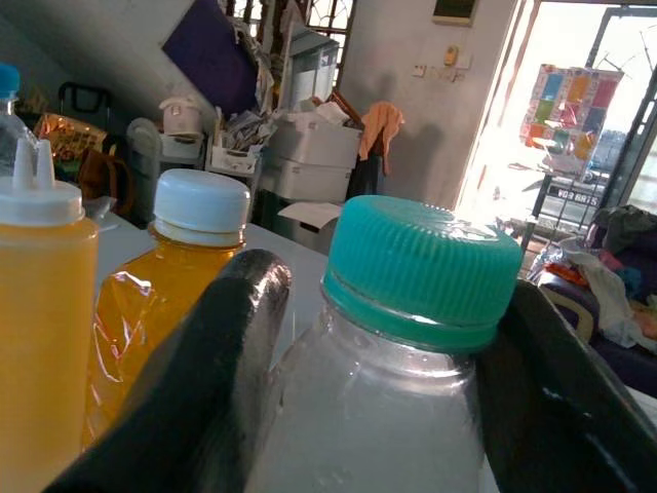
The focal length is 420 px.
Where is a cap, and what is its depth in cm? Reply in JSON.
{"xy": [421, 276], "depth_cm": 6.2}
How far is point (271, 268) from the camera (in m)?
0.090
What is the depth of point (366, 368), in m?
0.072
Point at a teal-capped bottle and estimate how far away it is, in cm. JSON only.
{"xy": [397, 390], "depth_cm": 7.2}
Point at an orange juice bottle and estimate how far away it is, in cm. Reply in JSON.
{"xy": [201, 205], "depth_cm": 13.9}
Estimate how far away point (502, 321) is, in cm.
7.3
